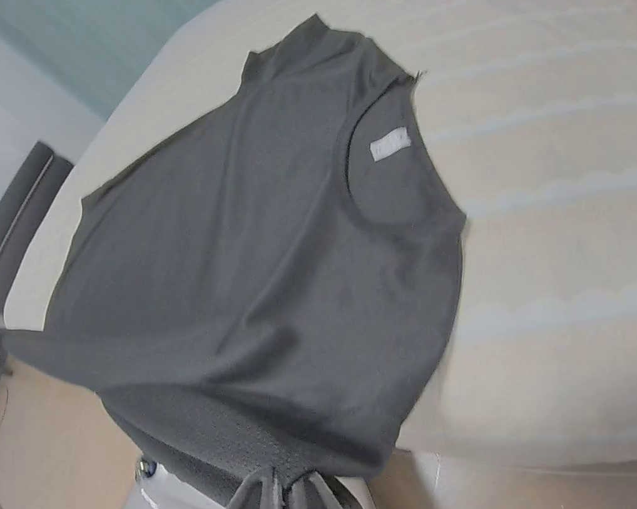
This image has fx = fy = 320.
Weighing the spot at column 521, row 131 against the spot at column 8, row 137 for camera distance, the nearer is the spot at column 521, row 131.
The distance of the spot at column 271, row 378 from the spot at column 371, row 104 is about 0.25 meters.
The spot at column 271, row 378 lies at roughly 0.19 meters from the camera.
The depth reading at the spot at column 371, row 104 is 0.29 meters.
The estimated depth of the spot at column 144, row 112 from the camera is 0.71 meters.
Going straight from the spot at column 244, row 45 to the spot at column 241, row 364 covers 0.63 meters.
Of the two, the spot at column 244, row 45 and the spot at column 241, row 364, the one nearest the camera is the spot at column 241, row 364.
